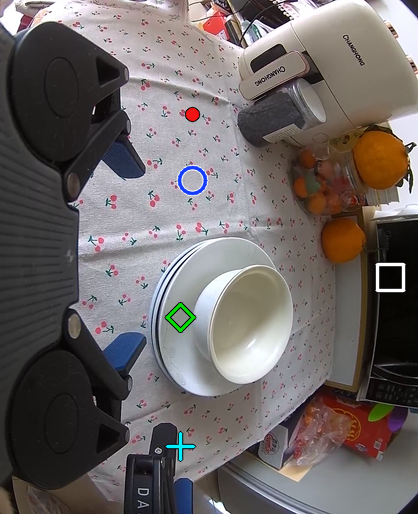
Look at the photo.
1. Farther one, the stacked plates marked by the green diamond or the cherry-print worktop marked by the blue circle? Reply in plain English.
The more distant is the cherry-print worktop.
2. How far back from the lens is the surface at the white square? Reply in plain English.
It's 38.1 cm away.
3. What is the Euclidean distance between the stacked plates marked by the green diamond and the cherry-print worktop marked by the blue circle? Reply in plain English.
Around 15.6 cm, point to point.
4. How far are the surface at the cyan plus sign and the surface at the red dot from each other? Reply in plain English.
About 44.9 cm, straight-line.
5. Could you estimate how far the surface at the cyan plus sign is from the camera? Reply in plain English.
It's about 24.7 cm away.
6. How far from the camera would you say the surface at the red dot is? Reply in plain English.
Around 27.5 cm.
